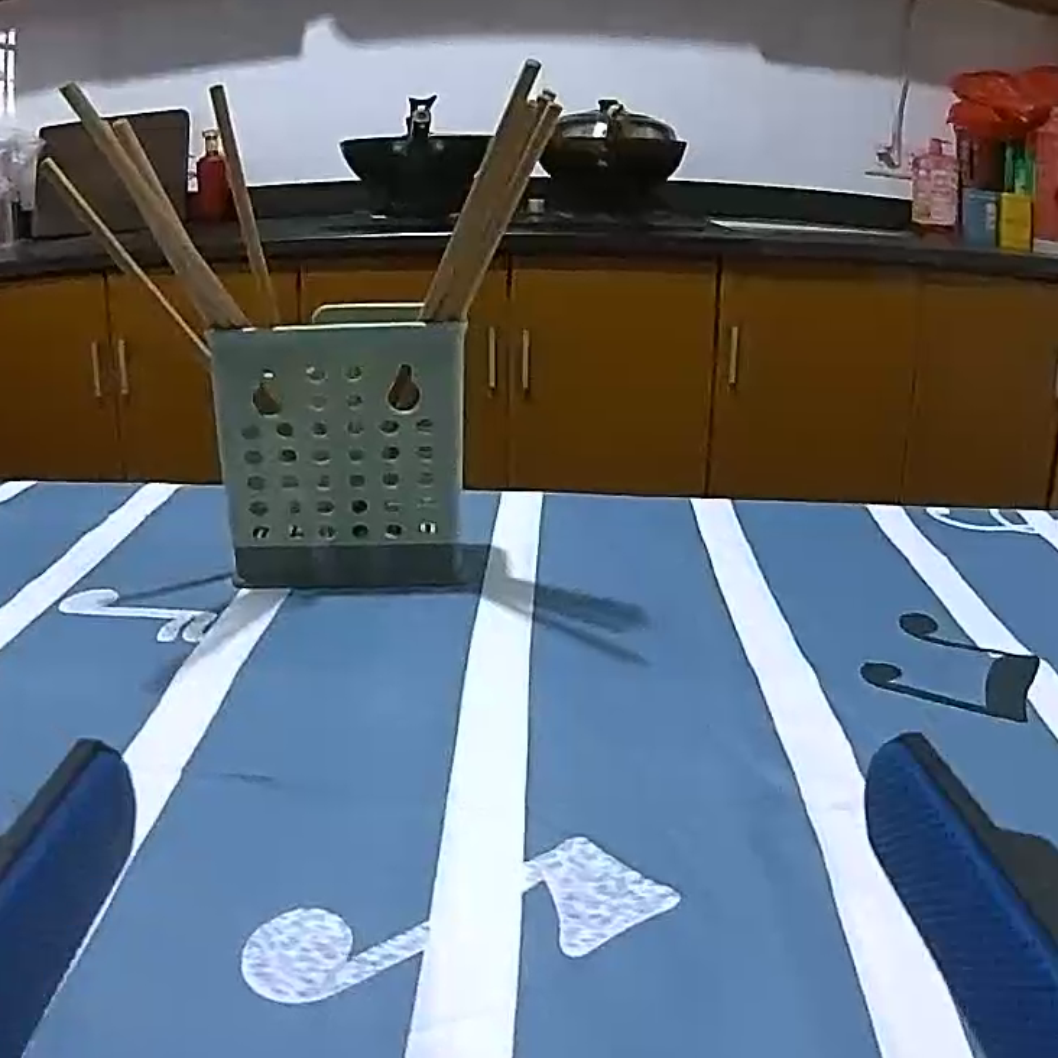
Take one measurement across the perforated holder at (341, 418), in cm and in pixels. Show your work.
Actual size ≈ 12.6 cm
Opposite edges: (220, 445), (461, 445)
Size in pixels = 461 − 220 = 241 px
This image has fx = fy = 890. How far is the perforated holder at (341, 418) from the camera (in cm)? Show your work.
Depth = focal length × actual size ÷ size in pixels = 890 × 12.6 ÷ 241 = 46.5 cm
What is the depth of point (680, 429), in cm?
162.3
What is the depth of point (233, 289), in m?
1.53
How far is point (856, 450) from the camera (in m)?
1.64
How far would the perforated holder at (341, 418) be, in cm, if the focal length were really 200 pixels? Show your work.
Depth = focal length × actual size ÷ size in pixels = 200 × 12.6 ÷ 241 = 10.5 cm
